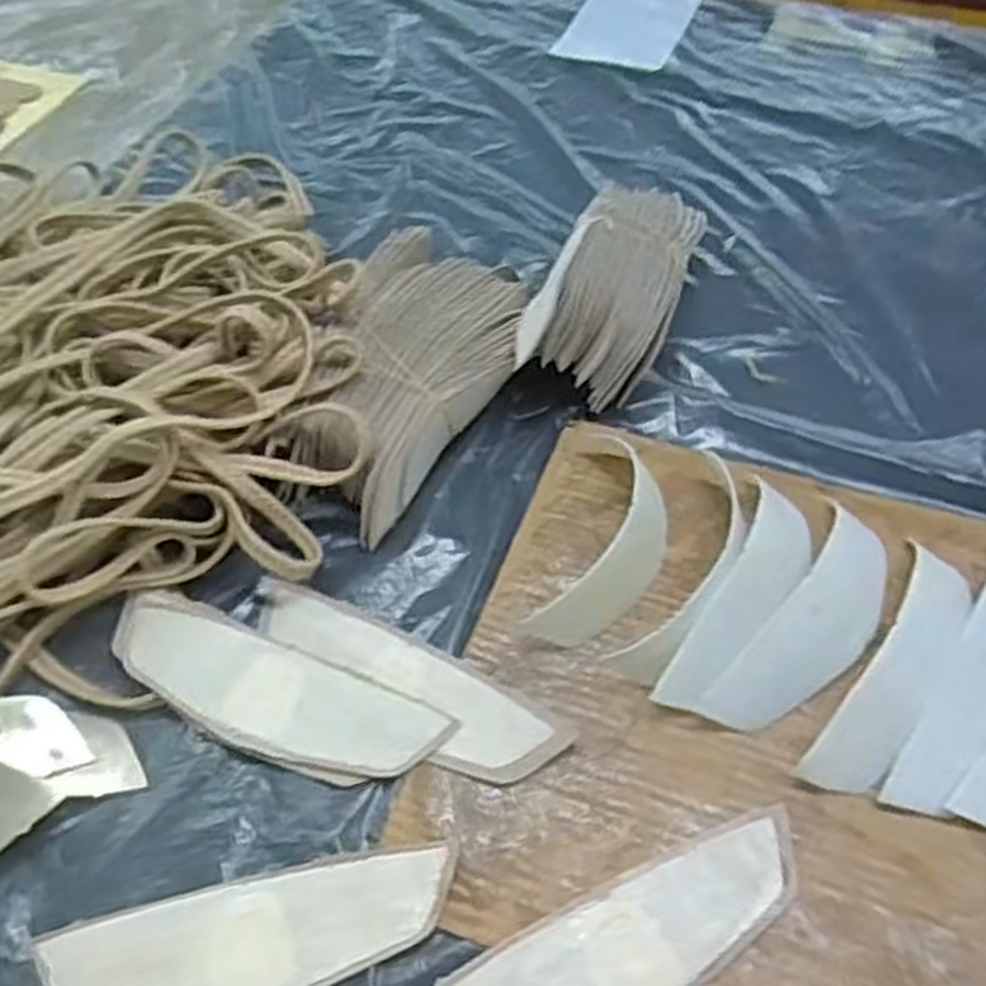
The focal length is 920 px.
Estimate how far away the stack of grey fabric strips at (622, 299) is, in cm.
57.4
